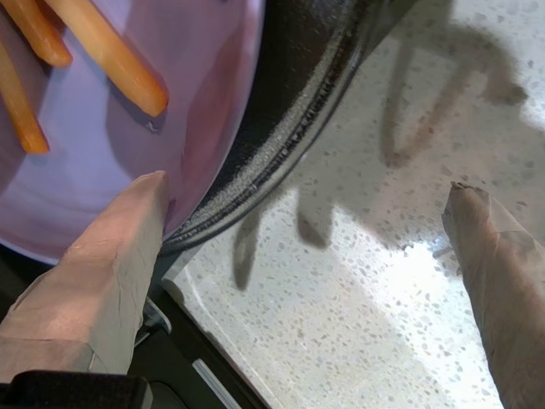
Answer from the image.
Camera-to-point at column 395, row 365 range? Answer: From the look of it, the point at column 395, row 365 is 21.1 cm from the camera.
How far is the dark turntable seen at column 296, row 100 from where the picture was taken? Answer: The dark turntable seen at column 296, row 100 has a depth from the camera of 11.5 cm.
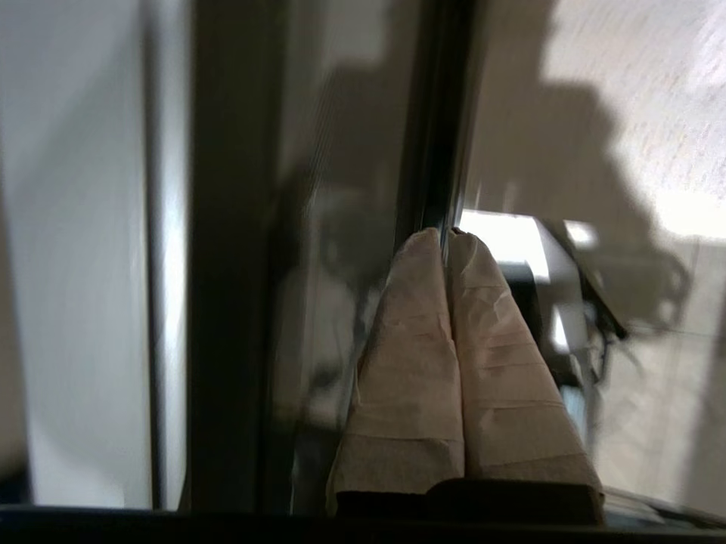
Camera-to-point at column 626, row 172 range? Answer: From the look of it, the point at column 626, row 172 is 28.6 cm from the camera.
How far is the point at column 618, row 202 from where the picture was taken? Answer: The point at column 618, row 202 has a depth from the camera of 29.2 cm.
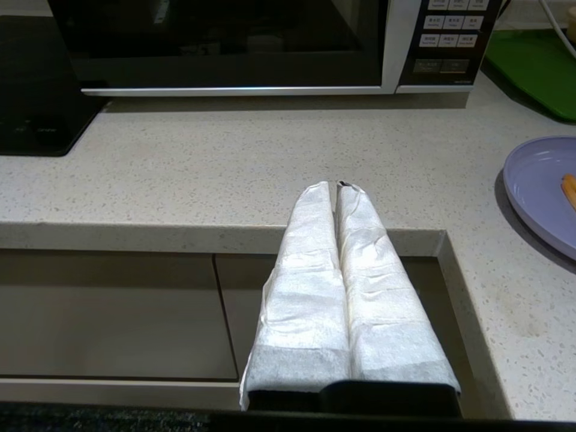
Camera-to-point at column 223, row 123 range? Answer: From the look of it, the point at column 223, row 123 is 46.1 cm from the camera.
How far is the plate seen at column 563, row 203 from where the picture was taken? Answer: The plate seen at column 563, row 203 has a depth from the camera of 36.5 cm.
